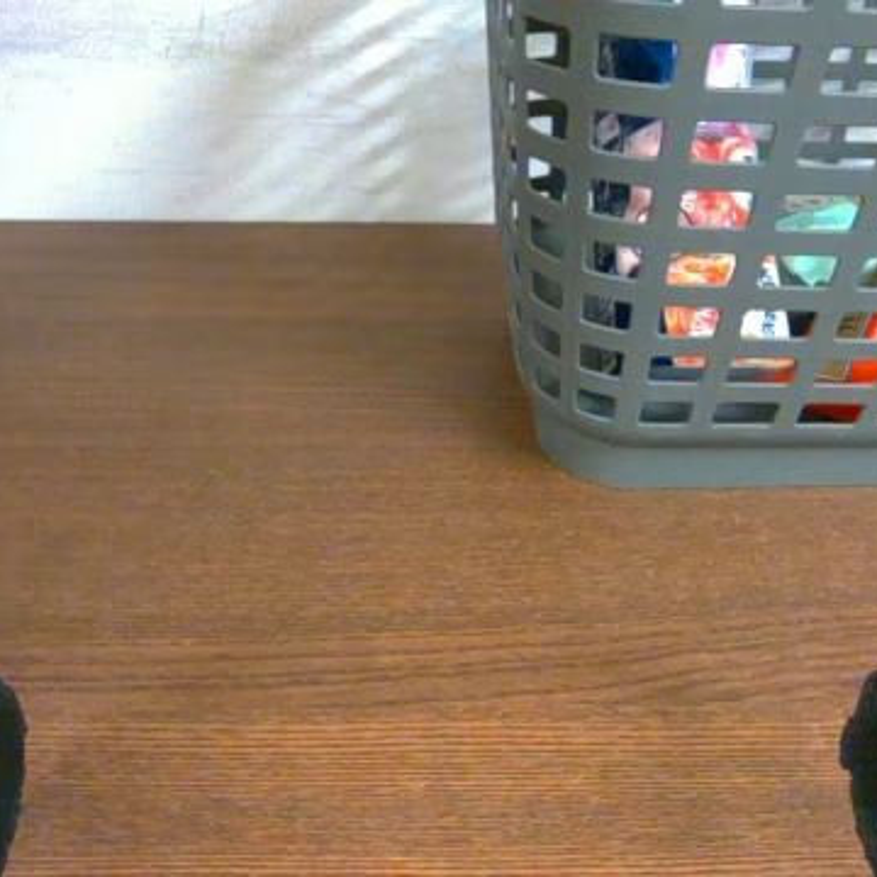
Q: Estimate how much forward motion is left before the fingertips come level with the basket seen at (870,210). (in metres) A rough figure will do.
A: Approximately 0.20 m.
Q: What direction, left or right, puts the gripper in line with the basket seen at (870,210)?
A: My answer: right.
